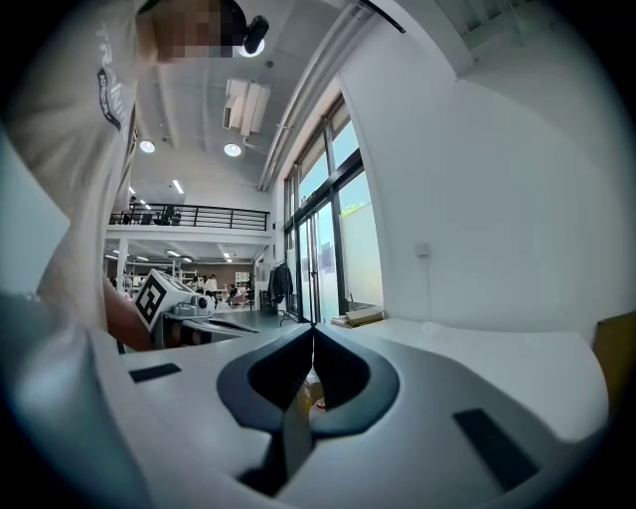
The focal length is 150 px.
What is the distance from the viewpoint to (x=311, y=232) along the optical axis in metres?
3.15

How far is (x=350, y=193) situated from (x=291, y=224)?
2.31 metres

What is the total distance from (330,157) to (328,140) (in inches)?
20.41

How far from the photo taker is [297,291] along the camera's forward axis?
11.662 feet

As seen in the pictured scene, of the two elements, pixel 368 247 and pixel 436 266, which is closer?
pixel 436 266

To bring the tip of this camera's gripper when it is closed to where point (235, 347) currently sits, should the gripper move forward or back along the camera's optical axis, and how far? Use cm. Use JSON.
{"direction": "back", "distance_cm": 4.0}

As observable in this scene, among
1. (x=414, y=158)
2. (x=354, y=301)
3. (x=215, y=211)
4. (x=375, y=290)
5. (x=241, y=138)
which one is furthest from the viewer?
(x=215, y=211)

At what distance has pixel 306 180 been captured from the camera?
370.9cm

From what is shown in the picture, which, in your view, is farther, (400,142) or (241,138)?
(241,138)

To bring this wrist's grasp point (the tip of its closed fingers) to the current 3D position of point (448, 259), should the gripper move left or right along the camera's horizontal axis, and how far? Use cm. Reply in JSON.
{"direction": "right", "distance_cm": 82.5}

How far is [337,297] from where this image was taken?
2.31 meters

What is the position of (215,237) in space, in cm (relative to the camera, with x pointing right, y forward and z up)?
(-352.9, 452.2, 51.7)

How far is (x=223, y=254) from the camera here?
17.386 feet

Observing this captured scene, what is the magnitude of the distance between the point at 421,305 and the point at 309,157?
414.7cm

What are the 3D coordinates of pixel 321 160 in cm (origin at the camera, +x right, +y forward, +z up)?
(7.8, 300.9, 203.6)

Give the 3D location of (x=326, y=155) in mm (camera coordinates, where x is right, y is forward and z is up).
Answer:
(166, 2634, 1901)

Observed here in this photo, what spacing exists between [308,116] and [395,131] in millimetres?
2783

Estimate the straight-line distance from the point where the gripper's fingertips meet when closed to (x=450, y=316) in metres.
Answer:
1.09

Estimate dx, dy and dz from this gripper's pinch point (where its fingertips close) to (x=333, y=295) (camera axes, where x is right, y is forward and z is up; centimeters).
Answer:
(26.3, 230.7, -67.2)

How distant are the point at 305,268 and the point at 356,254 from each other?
1587 mm

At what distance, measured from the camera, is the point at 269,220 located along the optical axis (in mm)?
5351

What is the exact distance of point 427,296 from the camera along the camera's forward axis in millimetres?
867

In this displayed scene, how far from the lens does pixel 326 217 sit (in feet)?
8.86

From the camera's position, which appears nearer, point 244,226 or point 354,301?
point 354,301

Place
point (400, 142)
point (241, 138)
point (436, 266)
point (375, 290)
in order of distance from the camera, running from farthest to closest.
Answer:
point (241, 138) → point (375, 290) → point (400, 142) → point (436, 266)

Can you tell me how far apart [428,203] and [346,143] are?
2.19 metres

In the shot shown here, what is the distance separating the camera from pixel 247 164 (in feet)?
15.95
